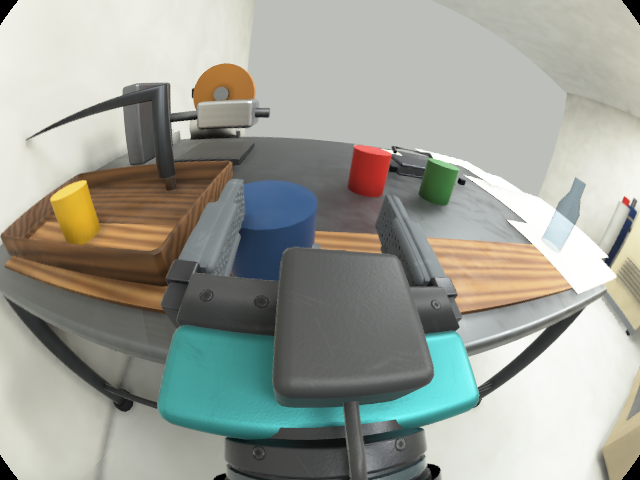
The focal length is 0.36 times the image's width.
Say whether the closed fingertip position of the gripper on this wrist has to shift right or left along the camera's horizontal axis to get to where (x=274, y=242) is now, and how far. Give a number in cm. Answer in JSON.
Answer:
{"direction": "left", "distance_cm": 2.7}

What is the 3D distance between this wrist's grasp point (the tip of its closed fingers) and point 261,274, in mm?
68

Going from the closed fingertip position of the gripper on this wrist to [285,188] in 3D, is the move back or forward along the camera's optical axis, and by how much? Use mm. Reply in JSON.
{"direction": "forward", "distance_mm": 41}

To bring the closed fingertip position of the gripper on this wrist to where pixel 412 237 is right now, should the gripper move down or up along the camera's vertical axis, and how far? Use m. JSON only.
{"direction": "down", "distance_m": 0.024}

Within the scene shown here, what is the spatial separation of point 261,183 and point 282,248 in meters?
0.076

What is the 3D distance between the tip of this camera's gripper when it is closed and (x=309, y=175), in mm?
395

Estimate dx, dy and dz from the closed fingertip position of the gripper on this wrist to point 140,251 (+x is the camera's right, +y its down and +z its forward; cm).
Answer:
(-16.9, 3.6, 2.2)

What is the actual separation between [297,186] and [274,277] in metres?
0.082

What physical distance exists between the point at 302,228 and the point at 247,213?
4.2 centimetres

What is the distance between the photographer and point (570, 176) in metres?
2.762

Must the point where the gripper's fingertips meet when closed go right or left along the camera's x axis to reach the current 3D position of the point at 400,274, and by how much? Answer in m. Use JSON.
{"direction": "right", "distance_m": 0.024}

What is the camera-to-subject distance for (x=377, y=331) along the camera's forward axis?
4.2cm

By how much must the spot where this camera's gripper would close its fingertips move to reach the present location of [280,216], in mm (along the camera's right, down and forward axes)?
(-24, 9, 5)

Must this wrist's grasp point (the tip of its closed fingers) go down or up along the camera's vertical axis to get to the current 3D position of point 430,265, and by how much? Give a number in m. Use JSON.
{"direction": "down", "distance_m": 0.038}

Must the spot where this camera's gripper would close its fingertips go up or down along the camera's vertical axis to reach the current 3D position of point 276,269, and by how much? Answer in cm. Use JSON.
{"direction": "down", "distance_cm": 4.7}

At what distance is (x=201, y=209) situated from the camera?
28.5cm

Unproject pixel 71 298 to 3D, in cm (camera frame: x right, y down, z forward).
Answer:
(-29.9, 7.0, 15.7)

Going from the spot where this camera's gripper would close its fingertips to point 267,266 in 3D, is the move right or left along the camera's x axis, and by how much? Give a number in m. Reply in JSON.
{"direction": "left", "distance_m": 0.035}

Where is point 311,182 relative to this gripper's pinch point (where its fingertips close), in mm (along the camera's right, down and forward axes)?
(-14, -99, 336)

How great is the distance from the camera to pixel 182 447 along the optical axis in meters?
0.483
